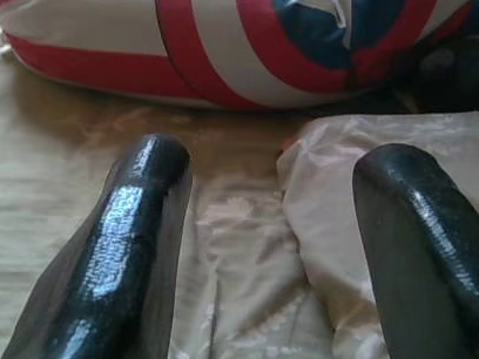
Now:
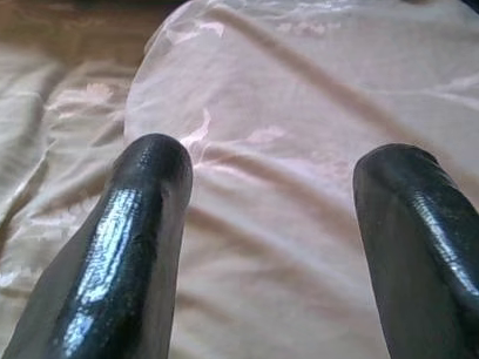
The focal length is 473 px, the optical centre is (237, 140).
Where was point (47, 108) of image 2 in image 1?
[198, 223]
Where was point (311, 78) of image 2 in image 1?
hidden
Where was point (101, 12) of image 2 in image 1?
[218, 124]
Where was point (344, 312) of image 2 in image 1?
out of view
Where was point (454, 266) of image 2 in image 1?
on the gripper
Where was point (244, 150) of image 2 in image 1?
hidden
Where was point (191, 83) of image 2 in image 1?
hidden
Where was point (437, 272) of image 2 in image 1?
on the gripper
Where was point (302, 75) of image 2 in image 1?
hidden
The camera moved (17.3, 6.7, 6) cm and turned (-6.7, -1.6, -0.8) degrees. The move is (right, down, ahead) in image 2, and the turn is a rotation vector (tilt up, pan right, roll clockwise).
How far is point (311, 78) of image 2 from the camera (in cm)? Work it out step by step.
Same point in image 1: hidden, so can't triangulate
Estimated depth: about 40.7 cm
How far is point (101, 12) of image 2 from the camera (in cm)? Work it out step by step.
Same point in image 1: (218, 124)
Lens distortion: small
Without the rotation = (218, 124) rotated by (6.7, 1.6, 0.8) degrees = (232, 68)
Disparity in x = 232 - 101 = 131 px
Pixels from centre = 232 - 237 = -5 px
Depth = (focal length * move right - pixels from centre * move ahead) / disparity = (473 * 17.3 - (-5) * 6) / 131 = (8182.9 - (-30)) / 131 = 8212.9 / 131 = 62.7 cm
